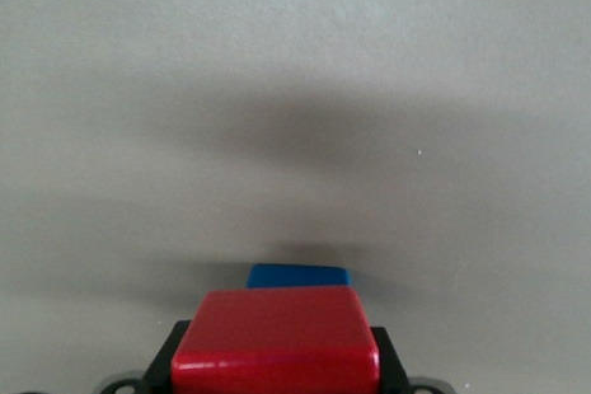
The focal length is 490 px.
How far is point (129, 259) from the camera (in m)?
0.25
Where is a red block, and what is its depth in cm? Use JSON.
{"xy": [277, 365], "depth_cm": 12.3}
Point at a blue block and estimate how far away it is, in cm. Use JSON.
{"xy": [266, 276], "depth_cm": 23.8}
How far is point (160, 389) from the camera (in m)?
0.12
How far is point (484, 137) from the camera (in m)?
0.23
